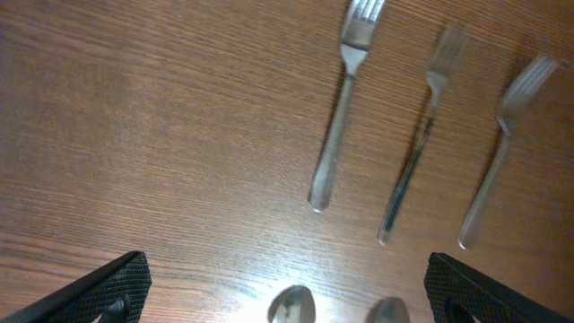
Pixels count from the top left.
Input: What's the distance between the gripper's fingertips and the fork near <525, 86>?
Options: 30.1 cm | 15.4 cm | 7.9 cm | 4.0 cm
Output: 30.1 cm
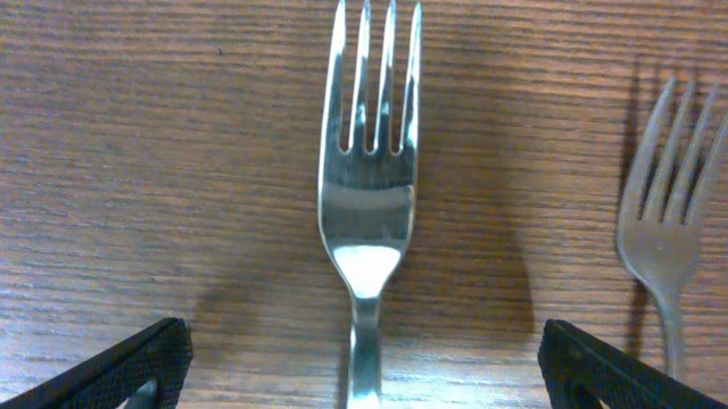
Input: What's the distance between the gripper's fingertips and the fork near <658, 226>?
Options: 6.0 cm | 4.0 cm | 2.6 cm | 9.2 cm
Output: 9.2 cm
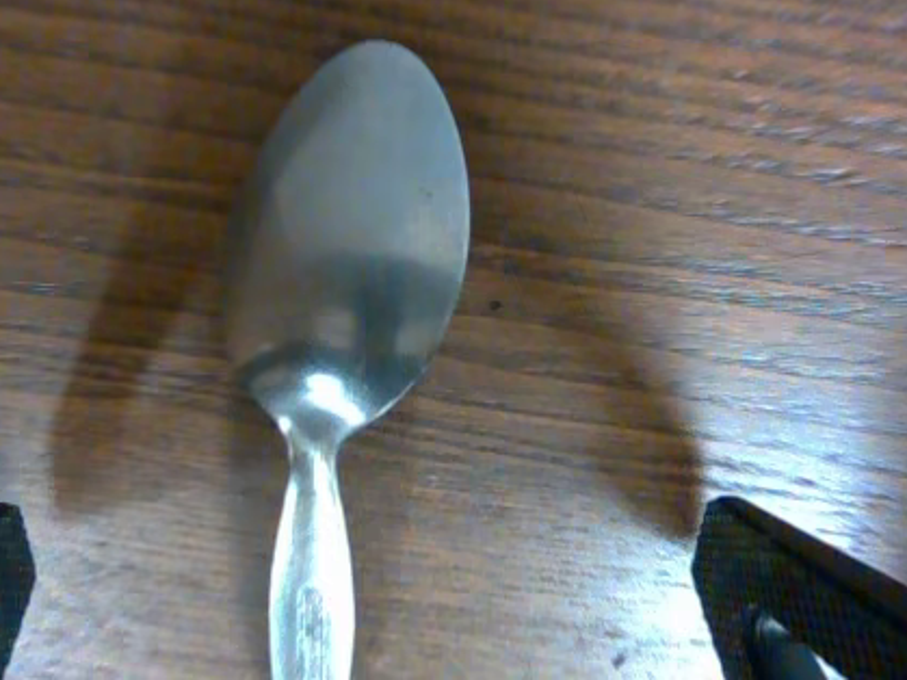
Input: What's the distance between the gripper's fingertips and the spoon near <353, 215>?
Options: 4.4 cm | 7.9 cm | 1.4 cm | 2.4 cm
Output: 4.4 cm
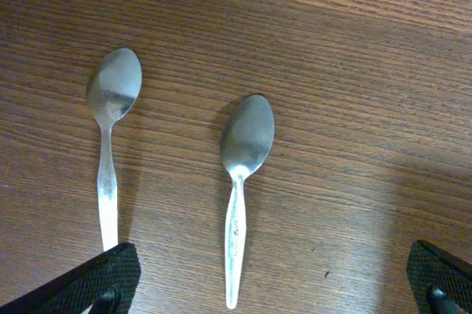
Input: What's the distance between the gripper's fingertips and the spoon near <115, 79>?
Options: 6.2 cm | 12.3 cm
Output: 12.3 cm
